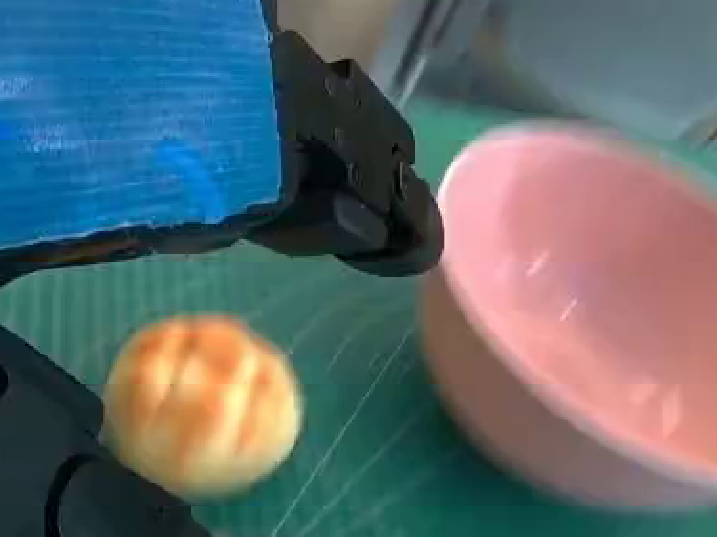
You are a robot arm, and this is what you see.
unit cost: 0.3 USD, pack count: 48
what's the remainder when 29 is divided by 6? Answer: The remainder is 5.
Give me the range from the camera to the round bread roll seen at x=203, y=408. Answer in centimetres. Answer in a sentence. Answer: The depth is 27.3 cm.
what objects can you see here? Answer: A pink bowl, a round bread-like item, and black gripper parts with a blue panel.
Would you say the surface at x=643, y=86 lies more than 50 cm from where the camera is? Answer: yes
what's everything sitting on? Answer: a green surface
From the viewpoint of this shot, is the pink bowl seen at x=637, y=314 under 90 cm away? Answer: yes
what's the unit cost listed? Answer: 0.3 USD
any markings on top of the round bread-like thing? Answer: Yes, it has browned stripes with paler lines between them.
